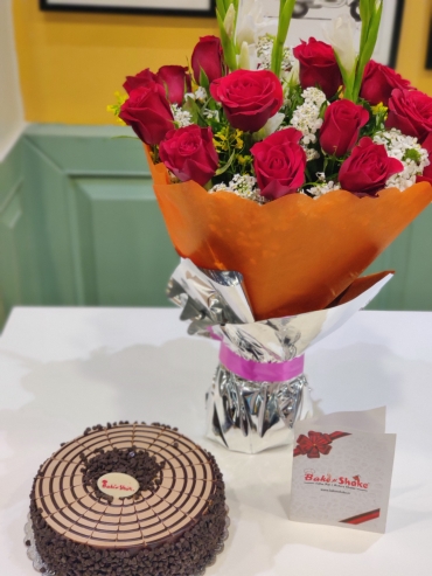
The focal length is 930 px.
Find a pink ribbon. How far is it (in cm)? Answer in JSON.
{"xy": [260, 367], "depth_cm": 105.3}
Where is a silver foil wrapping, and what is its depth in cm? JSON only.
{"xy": [256, 344], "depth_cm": 100.5}
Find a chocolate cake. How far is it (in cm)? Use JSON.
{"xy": [129, 504], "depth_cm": 91.1}
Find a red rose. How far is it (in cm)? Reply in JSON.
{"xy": [249, 97], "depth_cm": 89.0}
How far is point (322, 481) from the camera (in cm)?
95.5
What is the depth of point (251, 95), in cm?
89.2
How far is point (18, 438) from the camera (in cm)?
109.5
